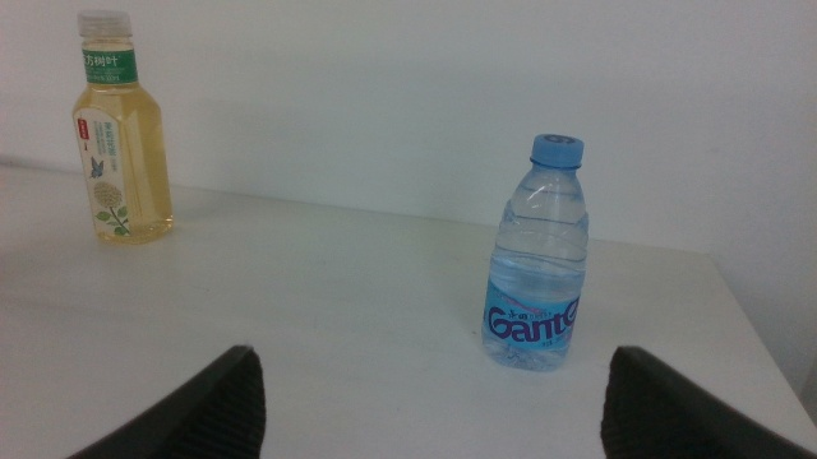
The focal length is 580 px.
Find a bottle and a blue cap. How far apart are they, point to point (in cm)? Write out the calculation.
Bottle: at (540, 249), depth ≈ 37.4 cm
Blue cap: at (557, 148), depth ≈ 35.0 cm
Gap in the image plane ≈ 6.2 cm
Depth gap = 37.4 - 35.0 = 2.4 cm
Total distance = √(gap in the image plane² + depth gap²) = √(6.2² + 2.4²) = 6.6 cm
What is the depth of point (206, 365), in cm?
40.0
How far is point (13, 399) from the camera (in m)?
0.357
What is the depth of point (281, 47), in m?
0.621
